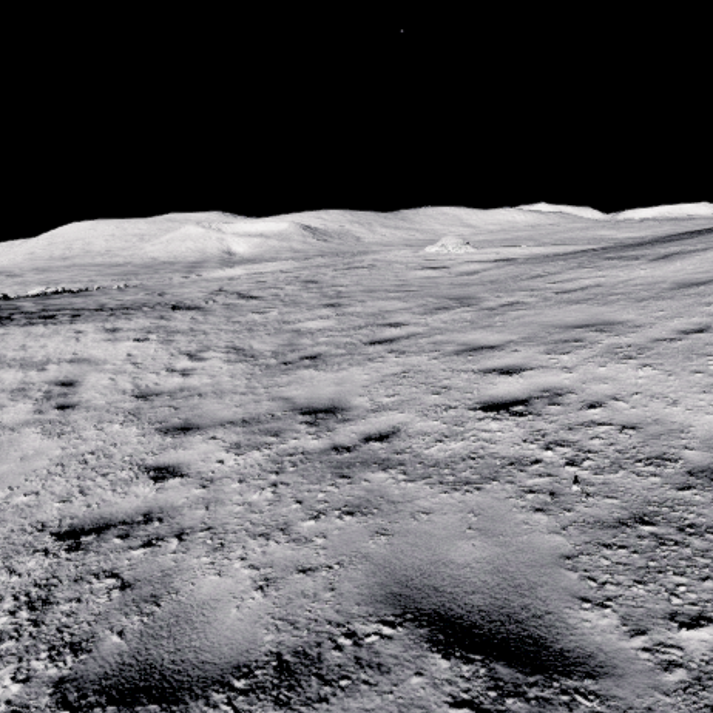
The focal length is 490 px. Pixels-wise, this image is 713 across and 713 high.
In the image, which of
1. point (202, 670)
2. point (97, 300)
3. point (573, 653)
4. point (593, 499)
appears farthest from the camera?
point (97, 300)

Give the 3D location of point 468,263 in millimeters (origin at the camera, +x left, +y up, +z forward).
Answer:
(-4050, 3423, 17711)

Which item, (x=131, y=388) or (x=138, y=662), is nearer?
(x=138, y=662)

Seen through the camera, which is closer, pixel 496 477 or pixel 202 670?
pixel 202 670

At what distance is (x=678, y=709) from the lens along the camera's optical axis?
6.58 feet

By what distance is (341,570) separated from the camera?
3.19 m

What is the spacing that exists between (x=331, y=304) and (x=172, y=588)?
10.0 metres

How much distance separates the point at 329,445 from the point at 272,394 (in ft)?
7.75

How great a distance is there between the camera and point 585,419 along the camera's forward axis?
468 cm

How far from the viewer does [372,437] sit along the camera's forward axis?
5.27 m

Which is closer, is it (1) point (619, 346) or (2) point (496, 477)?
(2) point (496, 477)

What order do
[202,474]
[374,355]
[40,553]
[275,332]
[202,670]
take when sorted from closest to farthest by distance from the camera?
[202,670] → [40,553] → [202,474] → [374,355] → [275,332]

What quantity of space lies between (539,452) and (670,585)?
173 centimetres

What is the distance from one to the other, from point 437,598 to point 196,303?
50.4ft

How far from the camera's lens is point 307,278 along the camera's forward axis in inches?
814

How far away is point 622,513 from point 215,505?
3176mm

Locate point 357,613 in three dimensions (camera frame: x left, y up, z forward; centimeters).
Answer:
(0, -137, 279)

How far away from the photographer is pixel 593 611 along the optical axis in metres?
2.54

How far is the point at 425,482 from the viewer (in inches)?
164

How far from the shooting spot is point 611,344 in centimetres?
627

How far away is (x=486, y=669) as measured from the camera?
231cm

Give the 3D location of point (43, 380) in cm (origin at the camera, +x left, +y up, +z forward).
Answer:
(608, -44, 962)

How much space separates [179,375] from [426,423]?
5.48 meters
